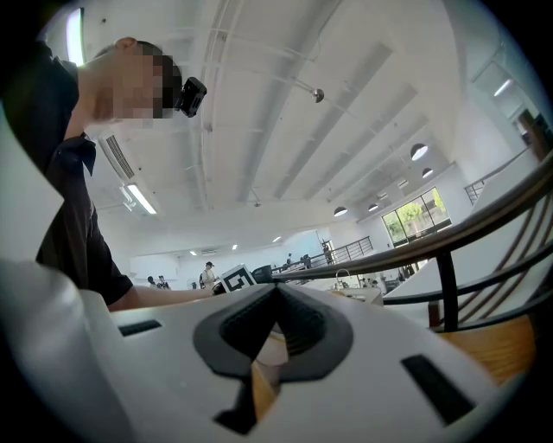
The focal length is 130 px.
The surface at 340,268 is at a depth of 2.1 feet.
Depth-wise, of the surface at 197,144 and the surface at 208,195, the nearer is the surface at 197,144.
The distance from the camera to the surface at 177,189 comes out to 9.4 feet.
